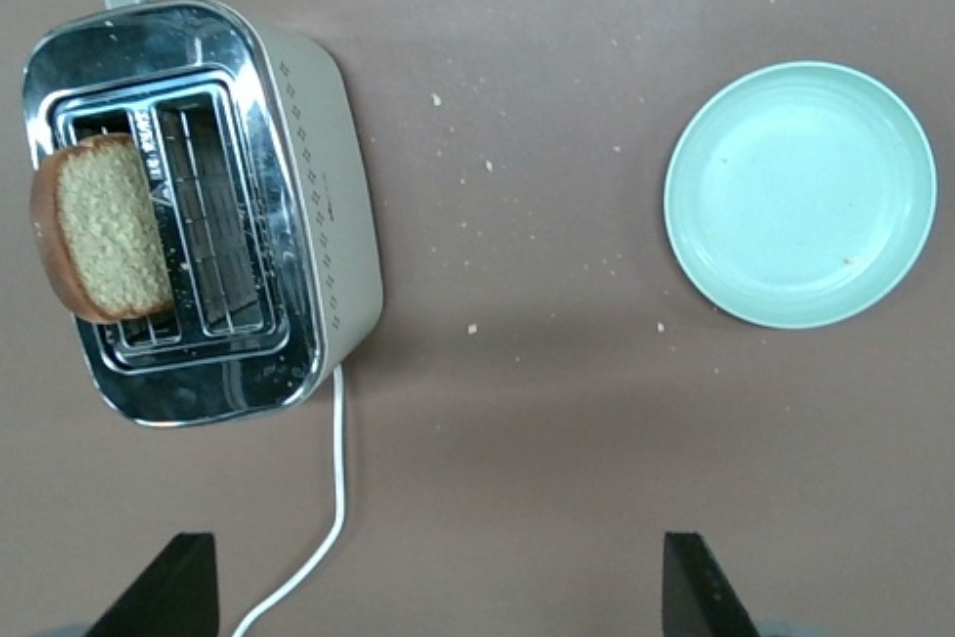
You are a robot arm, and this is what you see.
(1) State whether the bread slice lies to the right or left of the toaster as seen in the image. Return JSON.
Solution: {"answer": "left"}
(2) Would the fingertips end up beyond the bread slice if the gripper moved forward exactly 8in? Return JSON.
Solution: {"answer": false}
